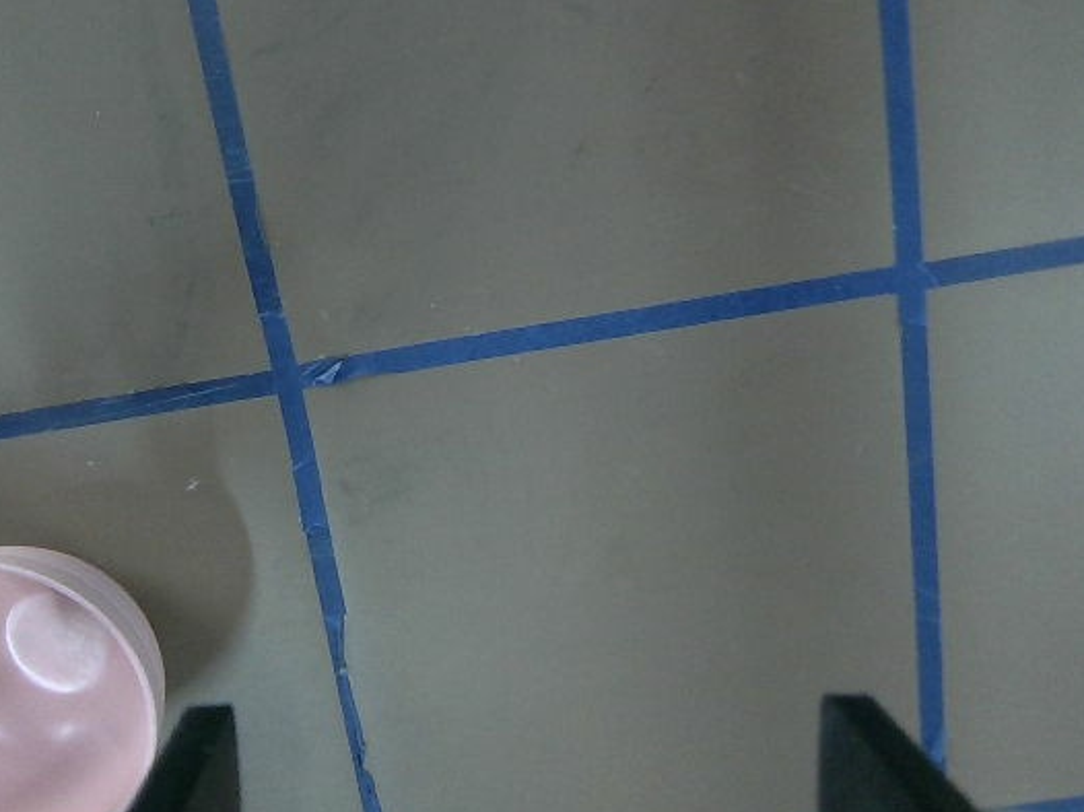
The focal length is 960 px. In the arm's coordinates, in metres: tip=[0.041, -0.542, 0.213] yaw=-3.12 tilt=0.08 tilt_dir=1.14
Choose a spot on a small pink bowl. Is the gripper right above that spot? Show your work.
Small pink bowl: at (19, 644)
Going straight down, the gripper lands at: (505, 435)
Gap right in the picture ≈ -0.202 m
Gap up in the picture ≈ -0.088 m
Picture right, in the arm's axes = (cos(yaw), sin(yaw)) = (cos(-3.12), sin(-3.12)) = (-1.000, -0.022)
Picture up, in the arm's axes = (-sin(yaw), cos(yaw)) = (0.022, -1.000)
Move = gap right × picture right + gap up × picture up = -0.202 × (-1.000, -0.022) + (-0.088) × (0.022, -1.000) = (0.200, 0.092) m
New position = tip + move = (0.041, -0.542) + (0.200, 0.092) = (0.241, -0.450) m
Length of the move = √(0.200² + 0.092²) = 0.220 m
Lined up (within 0.02 m)? 0.220 ≥ 0.02, so no
